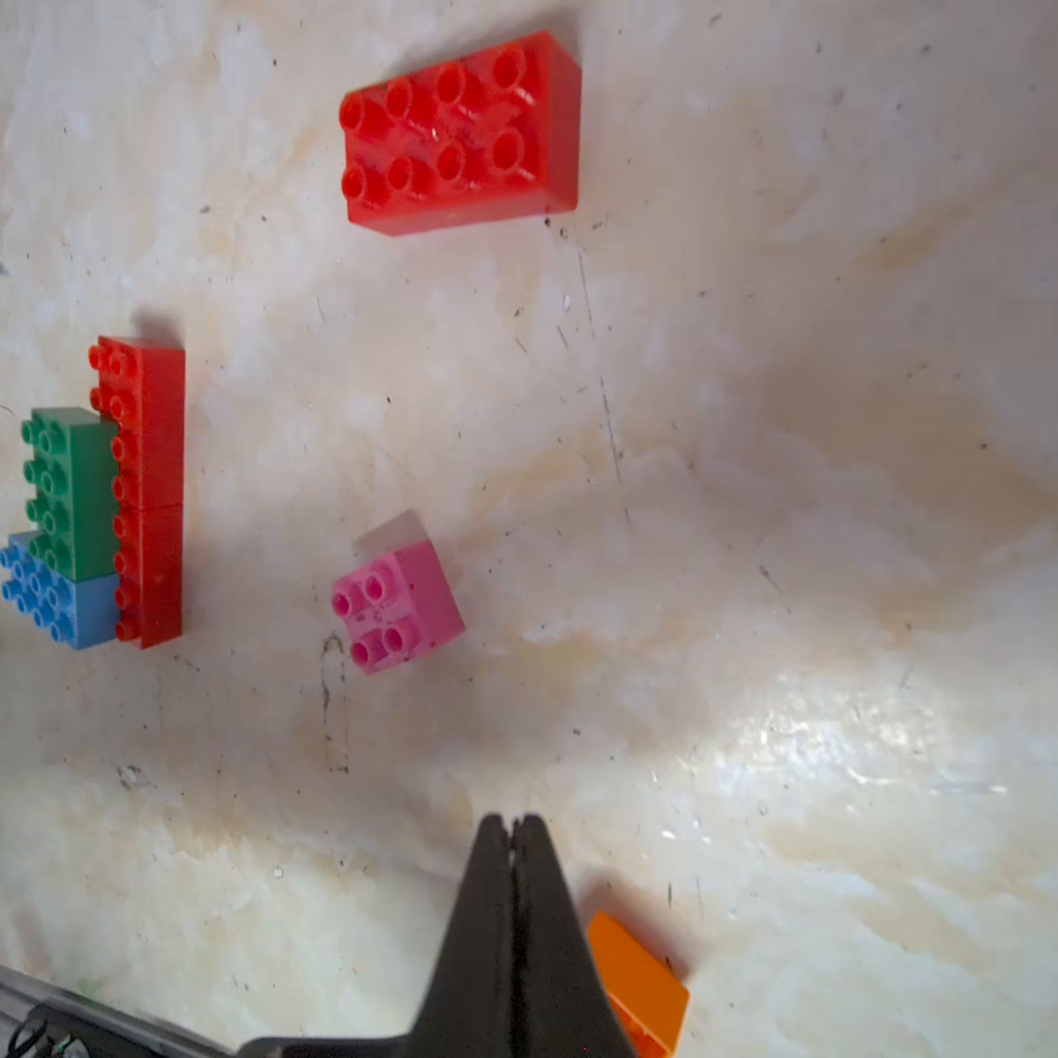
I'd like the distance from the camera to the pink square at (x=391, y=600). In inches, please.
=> 7.4 inches
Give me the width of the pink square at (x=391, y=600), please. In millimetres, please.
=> 37 millimetres
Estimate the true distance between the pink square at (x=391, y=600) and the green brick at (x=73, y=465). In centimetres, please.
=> 15.7 centimetres
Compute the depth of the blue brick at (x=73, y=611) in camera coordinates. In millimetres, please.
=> 260 millimetres
